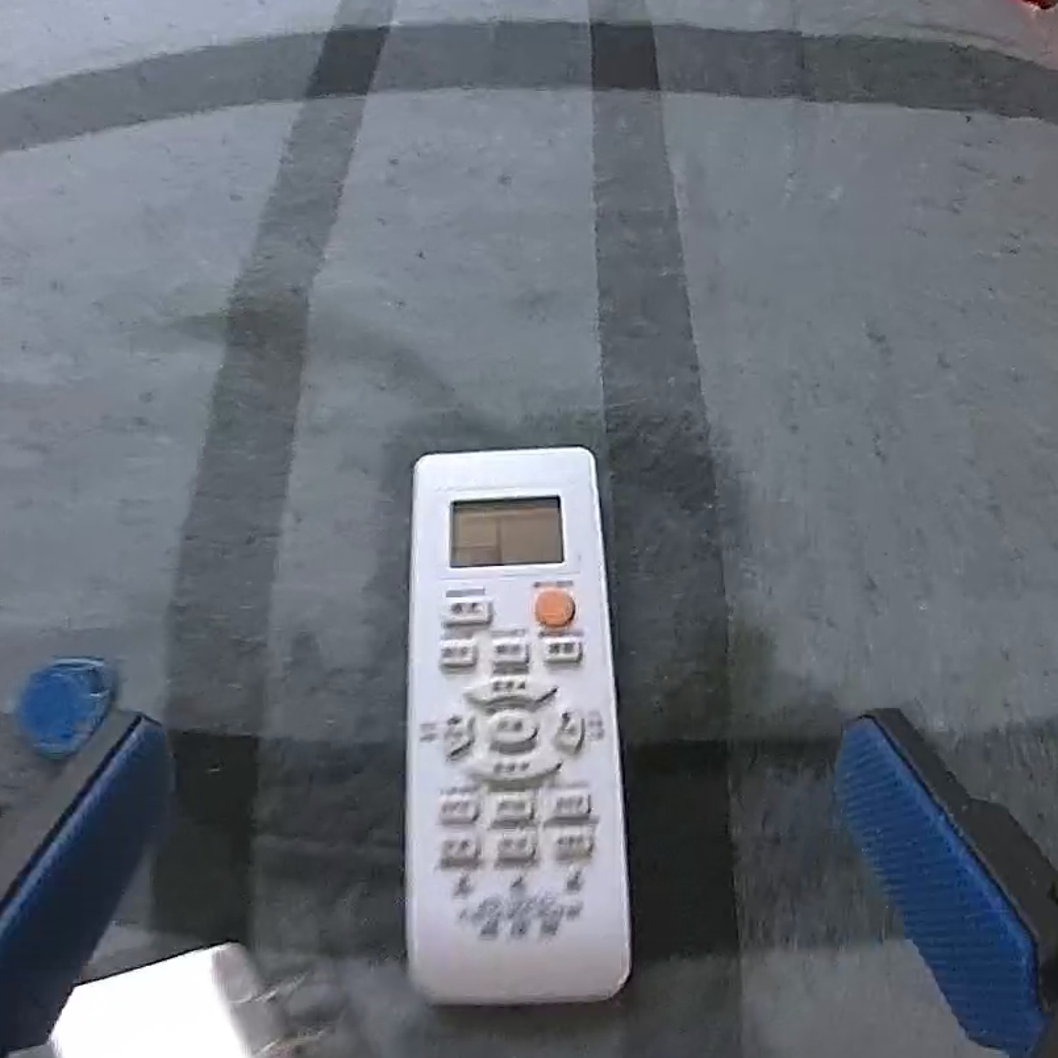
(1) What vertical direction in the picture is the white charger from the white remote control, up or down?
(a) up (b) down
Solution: b
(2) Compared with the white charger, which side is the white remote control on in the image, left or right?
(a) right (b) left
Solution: a
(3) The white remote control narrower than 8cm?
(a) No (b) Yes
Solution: b
